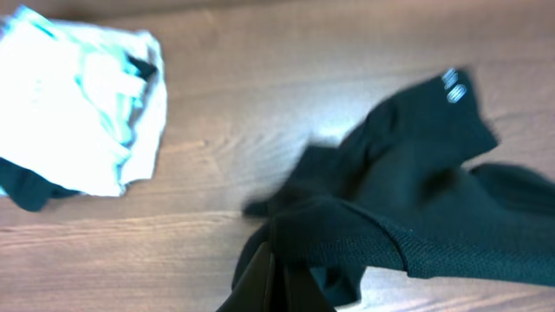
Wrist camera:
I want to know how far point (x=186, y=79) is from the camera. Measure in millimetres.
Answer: 508 millimetres
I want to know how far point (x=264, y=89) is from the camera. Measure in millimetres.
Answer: 499 millimetres
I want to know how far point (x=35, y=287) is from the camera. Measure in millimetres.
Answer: 462 millimetres
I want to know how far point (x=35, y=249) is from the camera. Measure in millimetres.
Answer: 472 millimetres
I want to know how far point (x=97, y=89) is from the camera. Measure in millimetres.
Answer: 380 millimetres
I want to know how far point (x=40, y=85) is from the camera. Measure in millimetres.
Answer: 382 millimetres
